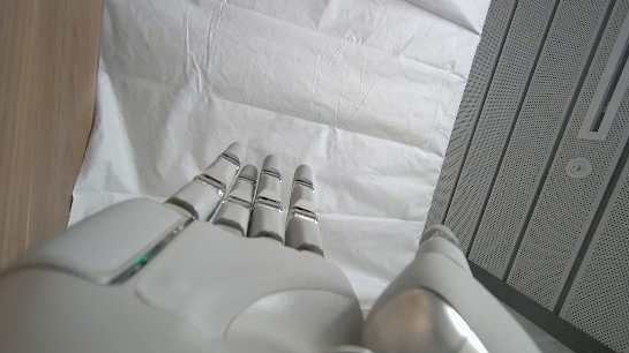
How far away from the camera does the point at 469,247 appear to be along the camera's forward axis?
1.352m

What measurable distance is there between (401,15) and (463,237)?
116.4 cm

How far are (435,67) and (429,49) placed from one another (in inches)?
1.87

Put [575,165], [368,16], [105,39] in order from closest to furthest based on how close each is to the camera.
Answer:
1. [105,39]
2. [368,16]
3. [575,165]

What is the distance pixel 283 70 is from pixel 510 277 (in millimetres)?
1280

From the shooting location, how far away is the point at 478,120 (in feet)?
4.626

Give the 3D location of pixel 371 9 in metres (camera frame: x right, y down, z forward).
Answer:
(0.133, -0.366, 0.612)

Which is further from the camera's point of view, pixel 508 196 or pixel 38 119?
pixel 508 196

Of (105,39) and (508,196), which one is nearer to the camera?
(105,39)

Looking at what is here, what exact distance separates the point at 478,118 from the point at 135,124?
5.100 ft

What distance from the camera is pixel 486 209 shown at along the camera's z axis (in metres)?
1.301

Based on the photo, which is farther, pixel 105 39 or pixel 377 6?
pixel 377 6

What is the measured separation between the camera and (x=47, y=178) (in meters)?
0.381

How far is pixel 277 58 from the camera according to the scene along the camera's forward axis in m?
0.563

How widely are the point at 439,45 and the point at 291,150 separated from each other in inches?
18.41

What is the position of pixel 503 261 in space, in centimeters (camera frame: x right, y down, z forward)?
(86.5, 36.0, 119.6)

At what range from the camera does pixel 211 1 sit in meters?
0.505

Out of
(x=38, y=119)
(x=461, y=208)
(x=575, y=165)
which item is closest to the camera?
(x=38, y=119)

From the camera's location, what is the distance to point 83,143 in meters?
0.465

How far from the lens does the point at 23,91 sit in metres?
0.305

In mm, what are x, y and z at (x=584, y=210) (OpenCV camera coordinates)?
(1005, 118, 981)

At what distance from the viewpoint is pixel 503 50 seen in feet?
4.402

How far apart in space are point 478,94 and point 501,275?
87.1cm
